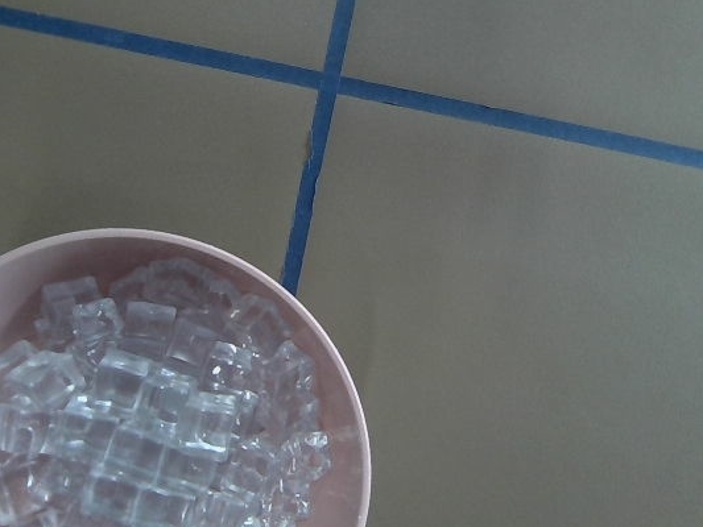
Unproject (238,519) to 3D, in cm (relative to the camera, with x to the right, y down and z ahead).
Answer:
(-5.5, 12.4, 29.7)

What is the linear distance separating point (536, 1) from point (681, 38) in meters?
0.087

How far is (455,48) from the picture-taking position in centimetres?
34.4

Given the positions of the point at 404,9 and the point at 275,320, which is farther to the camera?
the point at 404,9

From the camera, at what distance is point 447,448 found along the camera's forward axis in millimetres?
355

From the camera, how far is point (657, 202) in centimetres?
35.5

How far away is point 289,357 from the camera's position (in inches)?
11.90

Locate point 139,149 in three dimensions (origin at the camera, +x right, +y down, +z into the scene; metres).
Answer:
(-0.118, -0.064, 0.335)

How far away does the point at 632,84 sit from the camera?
0.351 metres

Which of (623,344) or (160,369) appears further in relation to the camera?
(623,344)

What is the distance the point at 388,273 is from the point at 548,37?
162 millimetres

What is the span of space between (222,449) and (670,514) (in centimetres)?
26.7

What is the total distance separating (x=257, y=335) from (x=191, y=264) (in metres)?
0.047

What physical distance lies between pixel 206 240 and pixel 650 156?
25.9 cm

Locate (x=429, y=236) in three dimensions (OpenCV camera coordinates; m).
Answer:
(0.044, -0.015, 0.348)

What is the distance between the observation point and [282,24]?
0.337 meters

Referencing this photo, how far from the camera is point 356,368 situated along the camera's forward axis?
349 mm

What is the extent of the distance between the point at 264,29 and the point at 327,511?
25.5cm

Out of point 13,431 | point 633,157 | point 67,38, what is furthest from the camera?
point 633,157

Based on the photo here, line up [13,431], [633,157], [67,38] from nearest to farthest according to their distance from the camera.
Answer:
[13,431] < [67,38] < [633,157]

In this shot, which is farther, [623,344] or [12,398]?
[623,344]

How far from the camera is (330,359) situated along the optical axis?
0.253 metres

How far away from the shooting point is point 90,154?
13.15 inches
